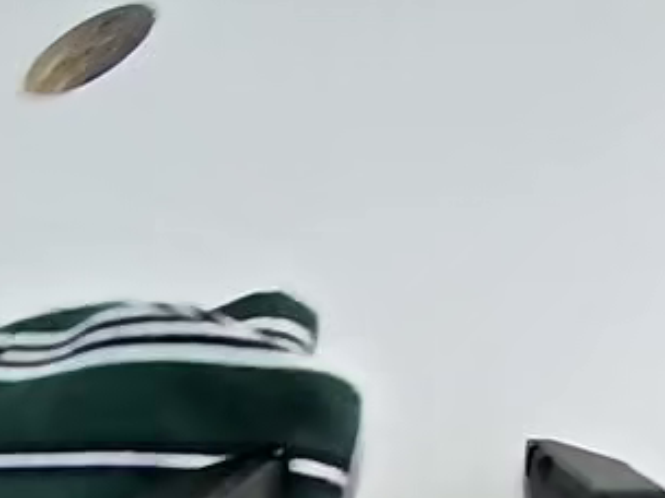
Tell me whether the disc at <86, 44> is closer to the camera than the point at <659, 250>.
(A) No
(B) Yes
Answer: (A) No
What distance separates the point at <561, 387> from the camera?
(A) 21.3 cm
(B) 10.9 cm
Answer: (B) 10.9 cm
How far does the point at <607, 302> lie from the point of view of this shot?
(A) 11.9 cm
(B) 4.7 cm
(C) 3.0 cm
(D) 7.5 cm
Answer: (A) 11.9 cm
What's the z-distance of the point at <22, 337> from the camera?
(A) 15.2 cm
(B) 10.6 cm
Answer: (A) 15.2 cm
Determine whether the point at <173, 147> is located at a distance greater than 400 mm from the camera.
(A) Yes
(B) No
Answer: (B) No
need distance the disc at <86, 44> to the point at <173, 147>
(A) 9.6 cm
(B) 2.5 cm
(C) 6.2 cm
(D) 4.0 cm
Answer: (A) 9.6 cm
